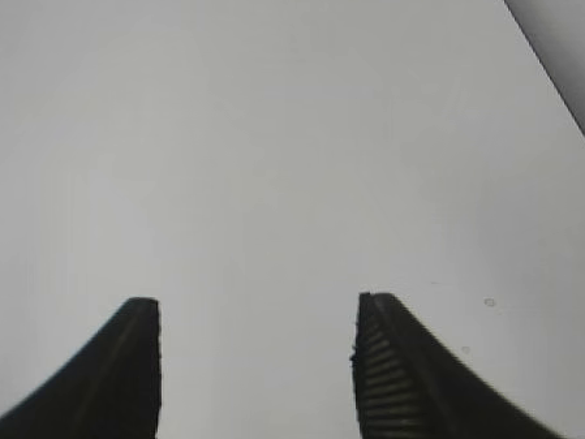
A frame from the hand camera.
Q: For the spot at (551, 387) and the spot at (74, 63), whose distance to the camera is larger? Tell me briefly.
A: The spot at (74, 63), it's more distant.
Q: How far from the camera would you say the spot at (186, 357) is? (in centimetres) Tell me briefly.
A: It's 35.9 centimeters away.
Q: How far from the camera would you say the spot at (533, 164) is? (in centimetres) Tell me briefly.
A: It's roughly 45.2 centimeters from the lens.
Q: Which of these two is further from the camera: the spot at (276, 4), the spot at (28, 321)? Tell me briefly.
A: The more distant is the spot at (276, 4).
Q: Give me the depth of the spot at (145, 250). (in centimetres) Tell me briefly.
A: The spot at (145, 250) sits about 39.6 centimeters away.
Q: Report the point-to-point distance between the spot at (186, 357) and the spot at (145, 250). (in centimetres) Tell me briefly.
A: About 7.6 centimeters, straight-line.
